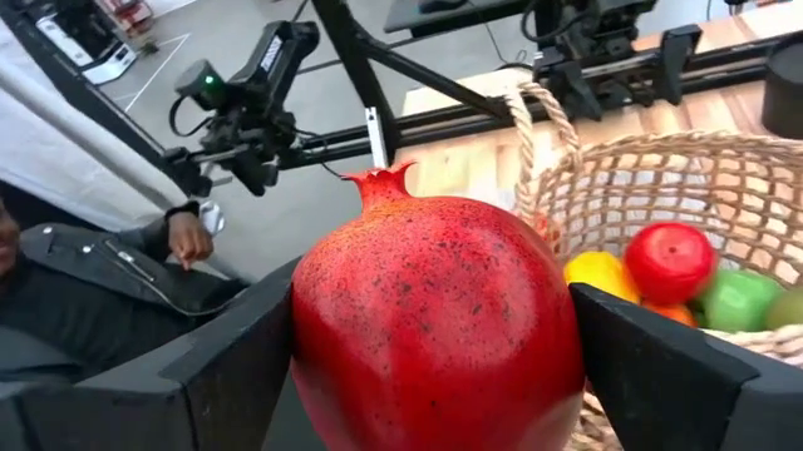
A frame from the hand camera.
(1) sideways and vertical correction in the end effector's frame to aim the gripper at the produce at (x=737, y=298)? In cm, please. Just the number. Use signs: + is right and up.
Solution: (+30.8, -14.0)
